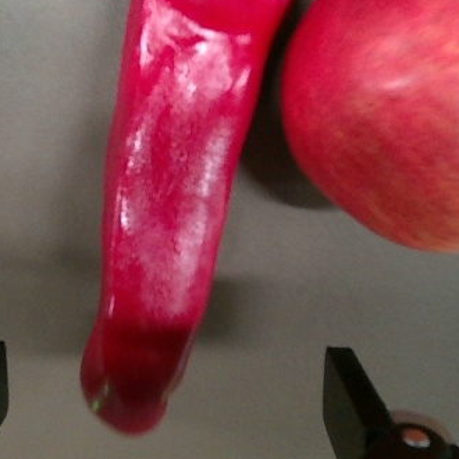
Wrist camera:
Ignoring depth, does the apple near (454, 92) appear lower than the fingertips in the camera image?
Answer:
No.
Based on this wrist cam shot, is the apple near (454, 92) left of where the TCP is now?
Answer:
No.
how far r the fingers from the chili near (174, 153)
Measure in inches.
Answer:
Approximately 2.9 in.
